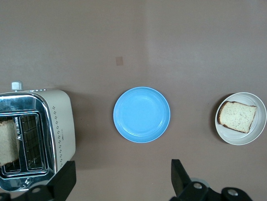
Which way, and how far, should the hand shift sideways to be centered on the blue plate at <141, 114>?
Answer: right: 3.5 cm
From the wrist camera view, how far is the cream toaster at <59, 125> from the fingertips?
Answer: roughly 33.1 cm
Along the tool's pointing axis, how far past the tip is the blue plate at <141, 114>?
Answer: roughly 41.5 cm
